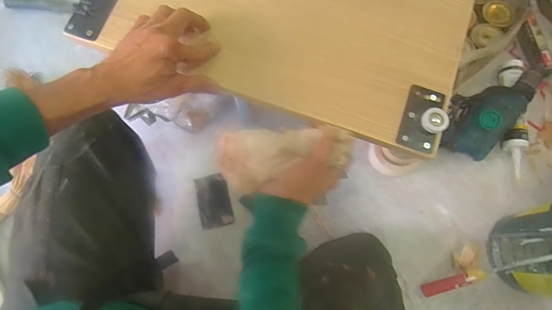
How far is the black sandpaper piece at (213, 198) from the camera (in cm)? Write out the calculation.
Edges: (207, 175), (218, 227)
True size ≈ 11.8 cm
Size in pixels = √((218 - 207)² + (227 - 175)²) = 53 px
Focal length ≈ 340 px
Distance from the camera = focal length · true size / size in pixels = 340 · 11.8 / 53 = 75.7 cm
